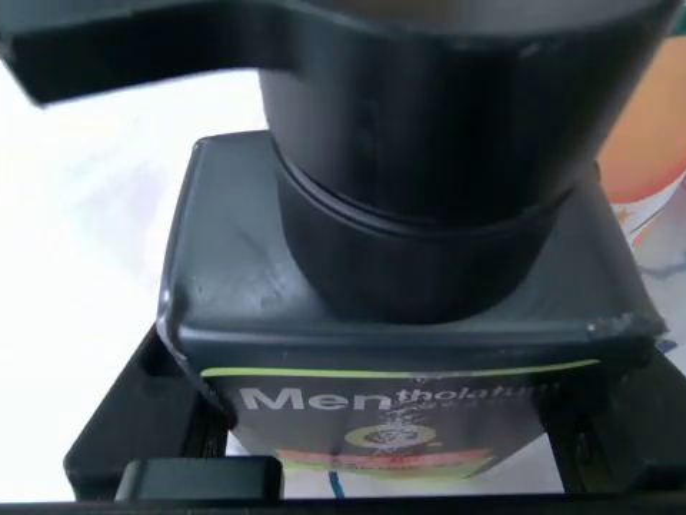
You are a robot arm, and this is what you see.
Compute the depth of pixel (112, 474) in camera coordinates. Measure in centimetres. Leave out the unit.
6.7
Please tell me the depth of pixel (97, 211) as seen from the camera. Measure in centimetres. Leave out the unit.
15.8
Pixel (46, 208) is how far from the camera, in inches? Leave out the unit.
6.1
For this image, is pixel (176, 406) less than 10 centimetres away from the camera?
yes
